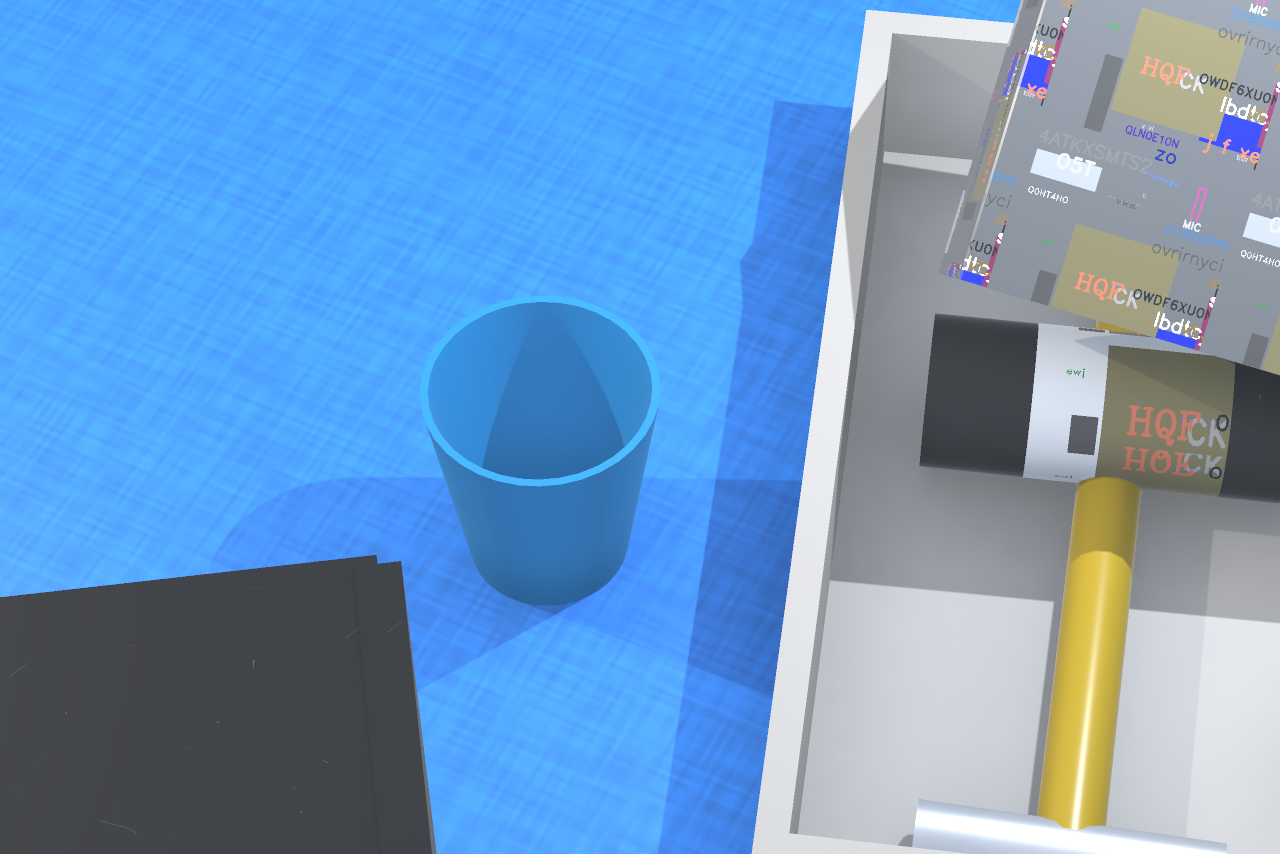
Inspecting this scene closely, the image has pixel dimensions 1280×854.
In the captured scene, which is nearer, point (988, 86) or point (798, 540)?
point (798, 540)

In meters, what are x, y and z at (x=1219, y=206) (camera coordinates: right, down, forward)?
(0.208, -0.079, 1.207)

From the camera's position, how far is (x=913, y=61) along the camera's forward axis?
1.38m

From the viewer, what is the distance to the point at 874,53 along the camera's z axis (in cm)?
136.1

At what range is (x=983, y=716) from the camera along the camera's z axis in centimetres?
125.6

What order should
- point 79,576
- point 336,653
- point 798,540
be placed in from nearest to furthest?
point 336,653, point 798,540, point 79,576

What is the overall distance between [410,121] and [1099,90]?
357mm

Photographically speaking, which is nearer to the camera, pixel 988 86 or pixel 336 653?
pixel 336 653

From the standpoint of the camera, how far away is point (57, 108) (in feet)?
4.76

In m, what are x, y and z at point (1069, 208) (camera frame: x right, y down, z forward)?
(0.154, -0.078, 1.205)

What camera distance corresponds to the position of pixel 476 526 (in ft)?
4.12

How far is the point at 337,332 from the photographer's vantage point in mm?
1374

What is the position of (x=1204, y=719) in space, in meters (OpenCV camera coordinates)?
(0.210, 0.109, 1.254)

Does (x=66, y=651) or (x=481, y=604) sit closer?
(x=66, y=651)

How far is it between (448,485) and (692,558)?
0.358 ft

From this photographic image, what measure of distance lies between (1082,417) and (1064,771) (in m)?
0.14

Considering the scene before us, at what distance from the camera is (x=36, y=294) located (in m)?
1.39

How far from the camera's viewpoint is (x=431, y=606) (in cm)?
129.2

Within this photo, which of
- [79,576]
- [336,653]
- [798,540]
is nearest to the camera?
[336,653]

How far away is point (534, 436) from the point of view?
1308 mm

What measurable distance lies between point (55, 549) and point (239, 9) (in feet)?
0.97

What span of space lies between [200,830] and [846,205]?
48.7 cm

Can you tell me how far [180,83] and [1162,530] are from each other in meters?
0.47
